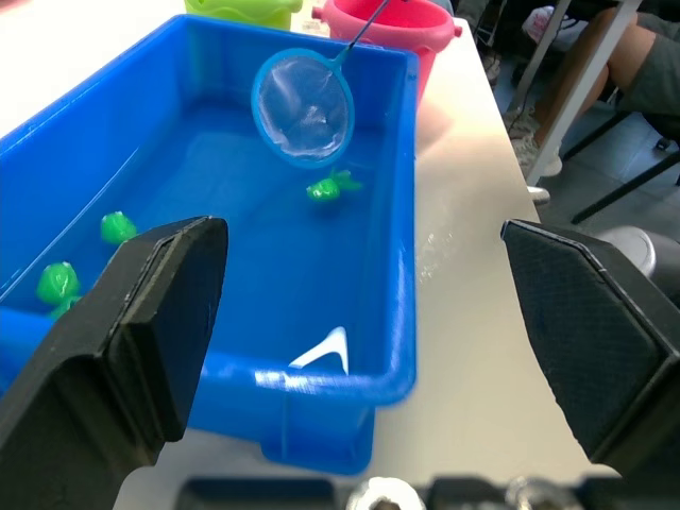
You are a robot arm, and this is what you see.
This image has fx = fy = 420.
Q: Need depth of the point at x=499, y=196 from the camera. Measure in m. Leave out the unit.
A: 0.354
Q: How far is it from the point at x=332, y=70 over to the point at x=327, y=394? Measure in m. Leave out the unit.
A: 0.223
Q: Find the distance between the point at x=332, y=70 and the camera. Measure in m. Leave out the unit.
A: 0.280
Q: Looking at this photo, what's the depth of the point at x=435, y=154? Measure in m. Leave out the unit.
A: 0.383
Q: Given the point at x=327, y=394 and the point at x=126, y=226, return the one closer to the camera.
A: point at x=327, y=394
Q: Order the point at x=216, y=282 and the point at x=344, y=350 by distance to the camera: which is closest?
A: point at x=216, y=282
